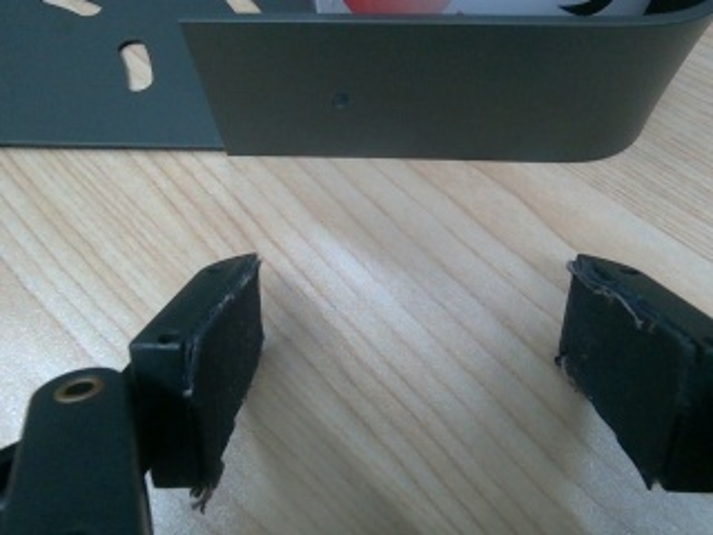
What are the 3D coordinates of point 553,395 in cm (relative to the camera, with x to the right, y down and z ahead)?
(4.1, 2.7, 10.0)

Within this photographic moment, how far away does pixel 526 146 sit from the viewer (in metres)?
0.125

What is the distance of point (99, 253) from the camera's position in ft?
0.394

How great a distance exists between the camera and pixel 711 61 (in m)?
0.149

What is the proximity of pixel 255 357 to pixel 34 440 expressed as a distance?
0.048m

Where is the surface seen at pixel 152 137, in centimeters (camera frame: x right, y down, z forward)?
(-5.7, -3.7, 13.6)

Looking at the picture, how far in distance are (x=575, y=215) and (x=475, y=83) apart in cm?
4.2

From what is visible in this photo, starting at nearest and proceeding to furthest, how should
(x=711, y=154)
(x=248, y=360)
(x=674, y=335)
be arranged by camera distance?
(x=674, y=335) < (x=248, y=360) < (x=711, y=154)

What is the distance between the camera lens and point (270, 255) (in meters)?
0.118

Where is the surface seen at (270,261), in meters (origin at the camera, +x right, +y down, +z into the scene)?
(-0.021, -0.001, 0.117)

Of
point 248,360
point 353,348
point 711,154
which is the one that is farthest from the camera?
point 711,154

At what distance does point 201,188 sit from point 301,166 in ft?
0.089

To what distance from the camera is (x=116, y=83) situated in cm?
14.8

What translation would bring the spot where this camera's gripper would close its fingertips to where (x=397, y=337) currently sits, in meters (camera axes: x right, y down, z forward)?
(-0.002, 0.009, -0.005)

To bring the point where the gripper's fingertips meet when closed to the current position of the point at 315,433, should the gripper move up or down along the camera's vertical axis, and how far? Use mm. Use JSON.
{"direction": "down", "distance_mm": 27}

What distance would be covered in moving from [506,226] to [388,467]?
64 mm

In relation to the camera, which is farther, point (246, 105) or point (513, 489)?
point (246, 105)

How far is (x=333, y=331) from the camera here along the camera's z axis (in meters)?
0.108

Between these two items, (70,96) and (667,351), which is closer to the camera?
(667,351)

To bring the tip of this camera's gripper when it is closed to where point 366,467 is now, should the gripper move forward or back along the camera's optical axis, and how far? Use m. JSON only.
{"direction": "back", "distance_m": 0.018}

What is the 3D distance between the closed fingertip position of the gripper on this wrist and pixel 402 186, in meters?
0.032

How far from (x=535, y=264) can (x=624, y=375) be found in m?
0.048

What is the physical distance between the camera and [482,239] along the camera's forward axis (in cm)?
11.9

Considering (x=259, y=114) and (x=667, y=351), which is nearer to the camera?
(x=667, y=351)

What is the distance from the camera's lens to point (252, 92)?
114 millimetres

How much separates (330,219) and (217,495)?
67mm

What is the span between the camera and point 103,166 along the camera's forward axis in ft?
0.439
